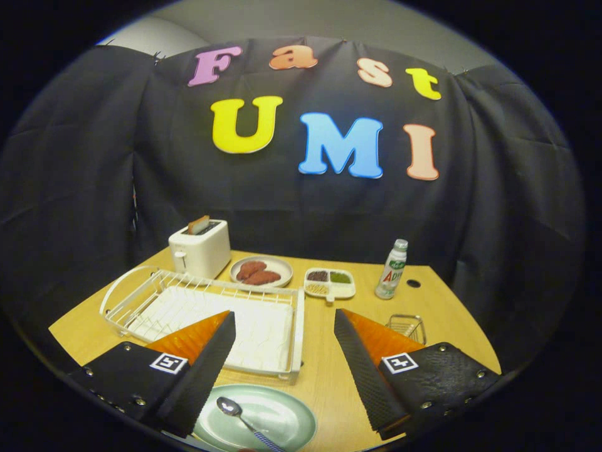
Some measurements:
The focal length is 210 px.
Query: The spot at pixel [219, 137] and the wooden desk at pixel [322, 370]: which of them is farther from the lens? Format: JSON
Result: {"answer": "spot at pixel [219, 137]"}
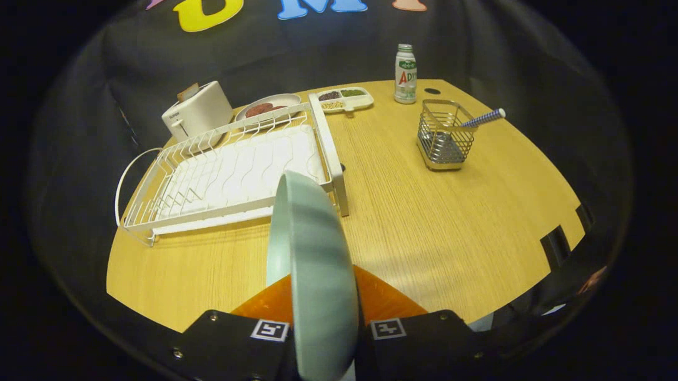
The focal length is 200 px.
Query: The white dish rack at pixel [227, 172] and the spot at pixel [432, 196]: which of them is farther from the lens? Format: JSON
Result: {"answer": "white dish rack at pixel [227, 172]"}
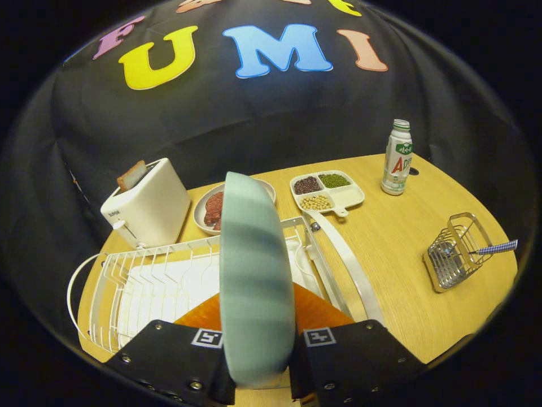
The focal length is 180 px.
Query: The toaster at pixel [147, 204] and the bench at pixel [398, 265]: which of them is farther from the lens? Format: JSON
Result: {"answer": "toaster"}
